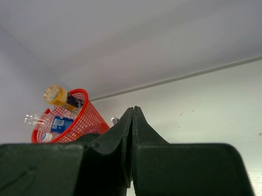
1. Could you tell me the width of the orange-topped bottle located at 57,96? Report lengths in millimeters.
52 mm
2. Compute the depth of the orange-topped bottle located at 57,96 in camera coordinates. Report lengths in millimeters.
575 mm
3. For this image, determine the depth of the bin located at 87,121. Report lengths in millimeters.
622 mm
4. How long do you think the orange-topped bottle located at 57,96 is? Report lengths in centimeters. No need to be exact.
13 cm
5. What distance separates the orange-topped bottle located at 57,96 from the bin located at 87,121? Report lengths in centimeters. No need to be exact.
13 cm
